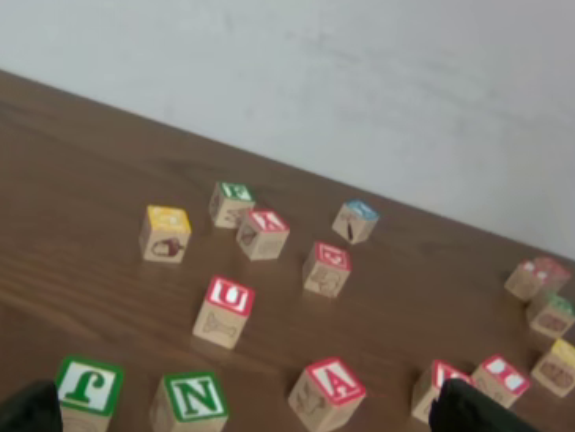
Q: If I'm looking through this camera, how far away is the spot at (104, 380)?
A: It's 244 mm away.
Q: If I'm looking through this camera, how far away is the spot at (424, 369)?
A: It's 399 mm away.
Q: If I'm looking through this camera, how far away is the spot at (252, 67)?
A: It's 579 mm away.
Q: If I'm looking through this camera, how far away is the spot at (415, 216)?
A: It's 644 mm away.
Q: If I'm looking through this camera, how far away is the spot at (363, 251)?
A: It's 520 mm away.
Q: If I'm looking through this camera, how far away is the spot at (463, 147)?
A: It's 635 mm away.
